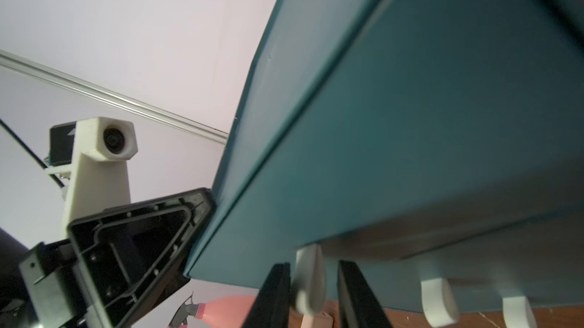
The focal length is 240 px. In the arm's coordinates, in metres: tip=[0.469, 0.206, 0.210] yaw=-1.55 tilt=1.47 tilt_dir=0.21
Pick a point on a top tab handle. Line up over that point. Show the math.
Top tab handle: at (309, 281)
Going straight down, the gripper lands at: (427, 308)
Offset right in the picture: about 0.008 m, ignoring height (the point only appears left of the landing spot because of the viewpoint)
Offset up in the picture: about -0.005 m, ignoring height (the point only appears above the landing spot because of the viewpoint)
Picture right, in the arm's axes = (cos(yaw), sin(yaw)) = (cos(-1.55), sin(-1.55)) = (0.021, -1.000)
Picture up, in the arm's axes = (-sin(yaw), cos(yaw)) = (1.000, 0.021)
Move = offset right * picture right + offset up * picture up = 0.008 * (0.021, -1.000) + (-0.005) * (1.000, 0.021) = (-0.005, -0.008) m
New position = tip + move = (0.469, 0.206) + (-0.005, -0.008) = (0.464, 0.198) m
Length of the move = sqrt((-0.005)^2 + (-0.008)^2) = 0.009 m
Lined up before the move (within 0.02 m)? 0.009 < 0.02, so yes
